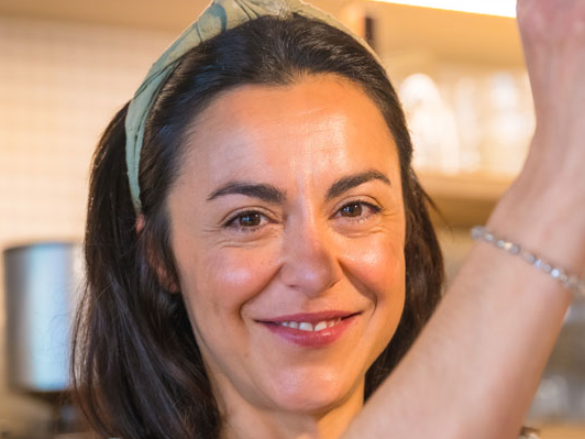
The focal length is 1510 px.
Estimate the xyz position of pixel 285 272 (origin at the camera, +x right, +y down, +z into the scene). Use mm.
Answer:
(-6, 43, 1220)

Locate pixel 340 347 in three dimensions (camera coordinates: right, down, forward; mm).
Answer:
(39, 106, 1249)

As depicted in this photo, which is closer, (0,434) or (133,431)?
(133,431)

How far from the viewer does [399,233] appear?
1326 mm

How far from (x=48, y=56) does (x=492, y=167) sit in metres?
1.25

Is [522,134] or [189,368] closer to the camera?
[189,368]

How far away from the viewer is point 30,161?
13.3 feet

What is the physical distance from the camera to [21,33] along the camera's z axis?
406 centimetres

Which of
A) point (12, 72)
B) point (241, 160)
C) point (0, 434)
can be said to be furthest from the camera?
point (12, 72)

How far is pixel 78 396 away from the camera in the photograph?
1490mm

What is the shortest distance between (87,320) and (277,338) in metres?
0.33

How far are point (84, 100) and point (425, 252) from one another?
2655 mm

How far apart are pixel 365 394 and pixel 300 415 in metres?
0.15

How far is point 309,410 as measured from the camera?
1.27m

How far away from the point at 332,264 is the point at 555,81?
1.75ft

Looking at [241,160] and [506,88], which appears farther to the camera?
[506,88]

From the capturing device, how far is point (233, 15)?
1.36 meters

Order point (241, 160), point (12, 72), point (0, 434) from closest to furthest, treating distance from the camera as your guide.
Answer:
point (241, 160)
point (0, 434)
point (12, 72)

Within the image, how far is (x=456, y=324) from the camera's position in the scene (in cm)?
72

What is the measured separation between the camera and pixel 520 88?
3636 millimetres

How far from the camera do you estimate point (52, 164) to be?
409cm

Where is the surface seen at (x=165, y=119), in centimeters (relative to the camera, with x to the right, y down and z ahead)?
(-11, -9, 134)

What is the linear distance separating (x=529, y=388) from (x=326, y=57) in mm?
672
